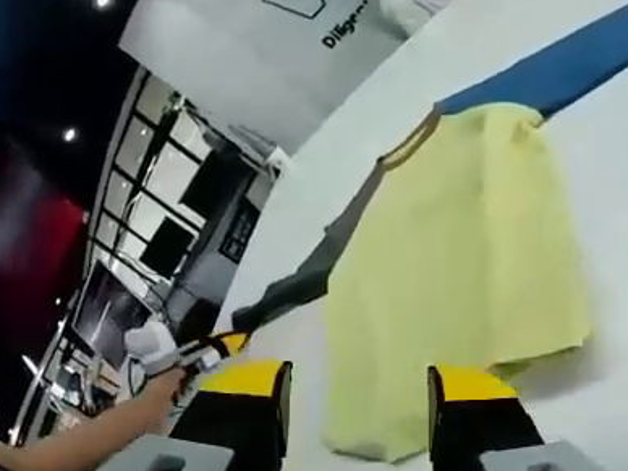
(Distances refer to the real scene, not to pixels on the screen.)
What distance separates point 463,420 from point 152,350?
50.3cm

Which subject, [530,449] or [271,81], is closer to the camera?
[530,449]

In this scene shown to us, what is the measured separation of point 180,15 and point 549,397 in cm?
324.6

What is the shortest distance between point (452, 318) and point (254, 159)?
2708 millimetres

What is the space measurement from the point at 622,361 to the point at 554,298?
5.7cm

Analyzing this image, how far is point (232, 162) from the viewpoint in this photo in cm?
293.7

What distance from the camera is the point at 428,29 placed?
0.880 m

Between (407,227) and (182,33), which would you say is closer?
(407,227)

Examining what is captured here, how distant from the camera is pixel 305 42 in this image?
2512mm

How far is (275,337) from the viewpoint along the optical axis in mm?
502

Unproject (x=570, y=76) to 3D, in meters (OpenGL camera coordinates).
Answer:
(0.258, 0.157, -0.245)

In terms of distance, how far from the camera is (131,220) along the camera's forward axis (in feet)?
15.576

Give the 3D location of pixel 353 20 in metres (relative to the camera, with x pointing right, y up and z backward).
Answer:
(0.288, 1.731, -2.346)

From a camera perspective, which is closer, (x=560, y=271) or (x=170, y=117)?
(x=560, y=271)

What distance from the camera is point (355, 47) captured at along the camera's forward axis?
2.490 m

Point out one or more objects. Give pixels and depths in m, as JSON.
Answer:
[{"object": "grey sleeve", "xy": [313, 266], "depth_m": 0.534}, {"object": "blue sleeve", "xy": [588, 47], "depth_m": 0.235}]

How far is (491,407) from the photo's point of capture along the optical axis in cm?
7.3

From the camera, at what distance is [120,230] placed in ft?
16.088
